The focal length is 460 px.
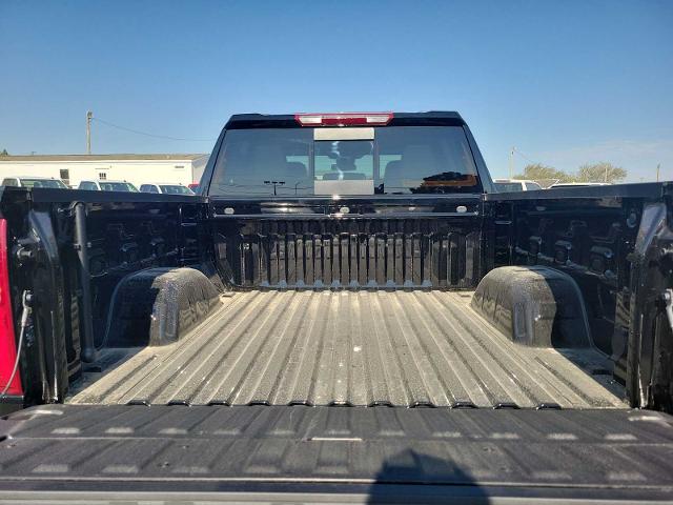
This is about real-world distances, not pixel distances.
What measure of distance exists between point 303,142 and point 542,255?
2014 millimetres

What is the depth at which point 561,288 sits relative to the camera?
2.55m

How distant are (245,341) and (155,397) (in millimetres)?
757

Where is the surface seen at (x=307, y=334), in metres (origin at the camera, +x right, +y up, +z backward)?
(-0.18, -0.50, -2.82)

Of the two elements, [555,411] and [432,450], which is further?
[555,411]

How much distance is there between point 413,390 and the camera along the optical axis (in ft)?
6.83

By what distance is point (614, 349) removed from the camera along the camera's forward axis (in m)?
2.10

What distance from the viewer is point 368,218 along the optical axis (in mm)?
3568

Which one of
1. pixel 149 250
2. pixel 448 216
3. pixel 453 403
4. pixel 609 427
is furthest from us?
pixel 448 216

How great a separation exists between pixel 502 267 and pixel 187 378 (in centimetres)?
213

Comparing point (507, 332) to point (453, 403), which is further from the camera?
point (507, 332)

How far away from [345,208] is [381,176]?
44 cm

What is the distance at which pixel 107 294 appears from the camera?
8.09 feet

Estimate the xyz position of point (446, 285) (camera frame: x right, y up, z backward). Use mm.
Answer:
(871, -262, -3662)

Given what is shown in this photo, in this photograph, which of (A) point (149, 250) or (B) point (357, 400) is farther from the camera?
(A) point (149, 250)

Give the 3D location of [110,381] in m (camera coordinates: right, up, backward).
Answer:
(-1.04, -0.60, -2.14)

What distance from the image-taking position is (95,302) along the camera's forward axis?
233cm

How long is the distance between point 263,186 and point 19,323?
2283mm

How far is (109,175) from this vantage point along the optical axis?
46.4 m

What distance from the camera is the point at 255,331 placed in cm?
286

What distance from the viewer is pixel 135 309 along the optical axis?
8.58 feet

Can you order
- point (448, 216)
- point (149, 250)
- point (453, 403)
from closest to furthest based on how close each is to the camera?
point (453, 403)
point (149, 250)
point (448, 216)

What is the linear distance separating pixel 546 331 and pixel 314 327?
1350mm
